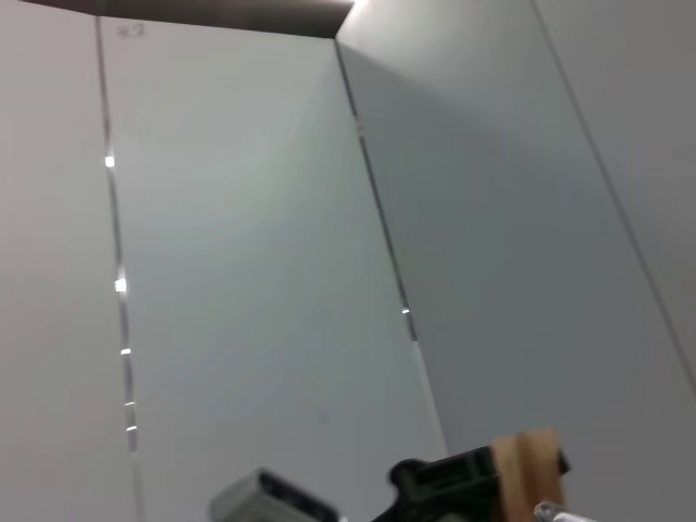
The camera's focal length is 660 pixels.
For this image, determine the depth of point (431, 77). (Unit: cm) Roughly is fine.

100 centimetres

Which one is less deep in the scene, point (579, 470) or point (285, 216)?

Point (579, 470)

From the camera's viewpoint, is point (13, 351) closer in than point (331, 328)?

Yes

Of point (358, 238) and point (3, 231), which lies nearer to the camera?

Point (3, 231)

